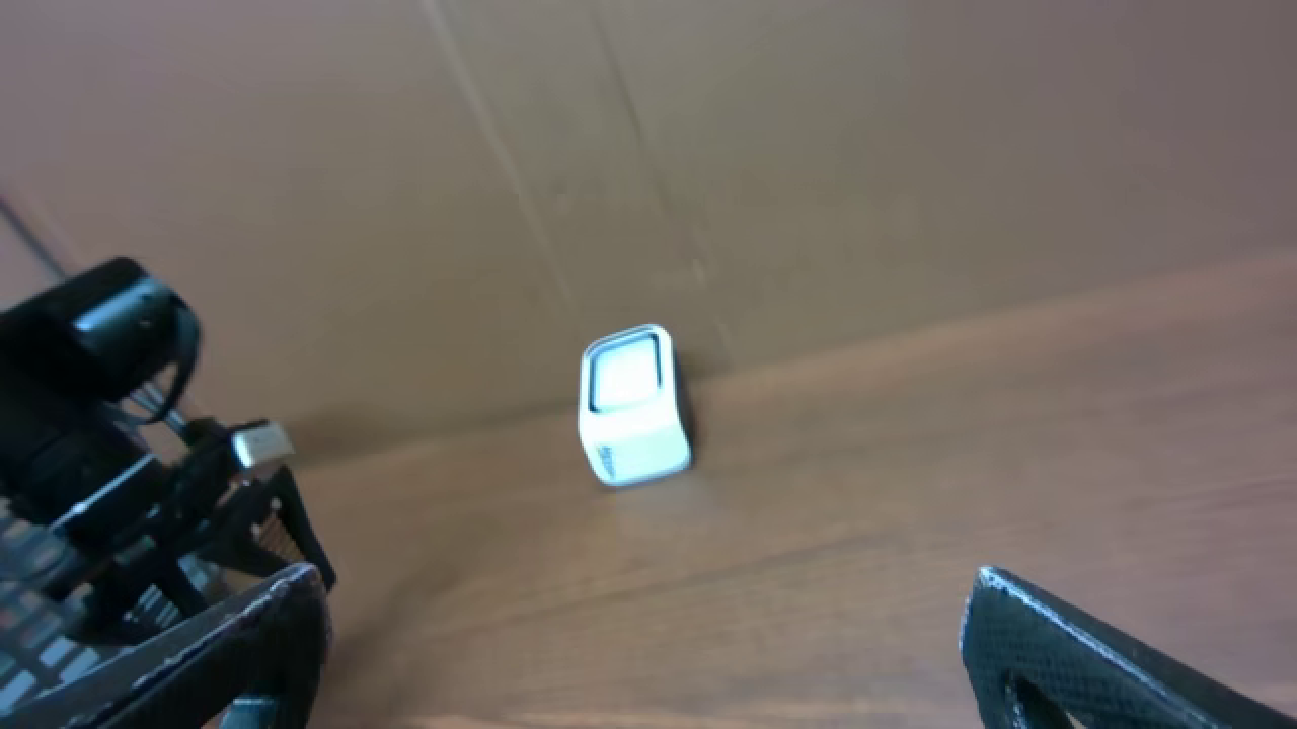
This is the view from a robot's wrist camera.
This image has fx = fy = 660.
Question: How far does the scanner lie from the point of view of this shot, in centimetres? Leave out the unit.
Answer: 56.2

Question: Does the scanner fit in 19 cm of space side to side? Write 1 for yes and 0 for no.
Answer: 1

